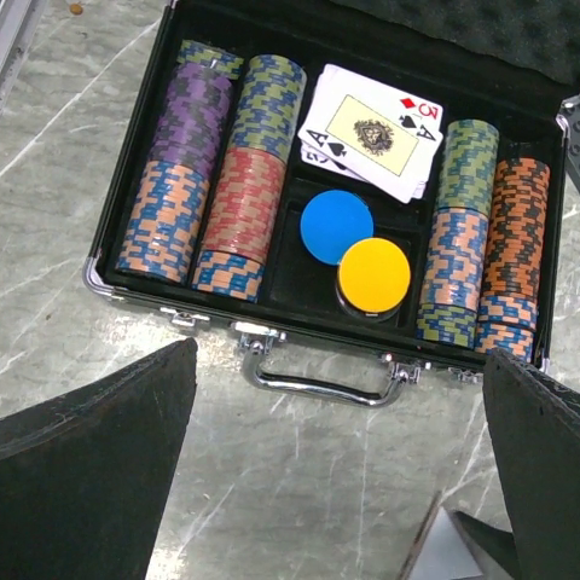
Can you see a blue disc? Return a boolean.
true
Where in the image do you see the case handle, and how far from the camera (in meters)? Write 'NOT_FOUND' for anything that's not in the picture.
<314, 384>, 0.340 m
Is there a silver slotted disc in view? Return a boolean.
false
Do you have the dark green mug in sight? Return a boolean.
false
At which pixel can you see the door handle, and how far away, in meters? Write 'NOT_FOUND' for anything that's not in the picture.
NOT_FOUND
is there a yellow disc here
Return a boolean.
true
